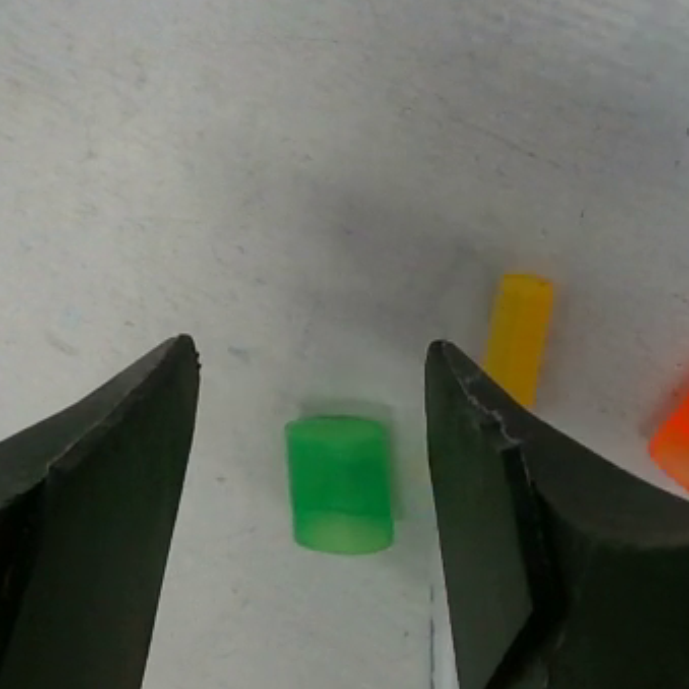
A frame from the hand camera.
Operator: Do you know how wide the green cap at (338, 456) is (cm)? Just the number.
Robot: 2.6
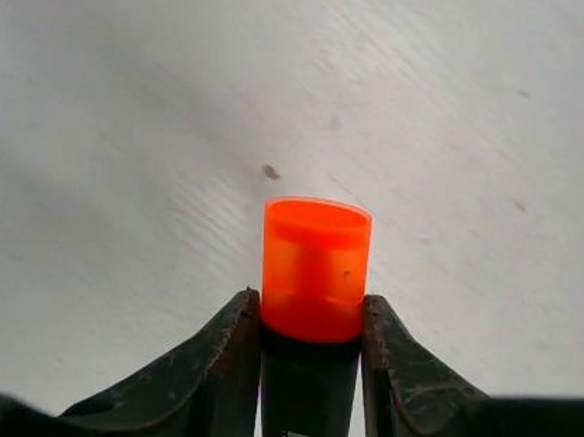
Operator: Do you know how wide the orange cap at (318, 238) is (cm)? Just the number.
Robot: 2.4
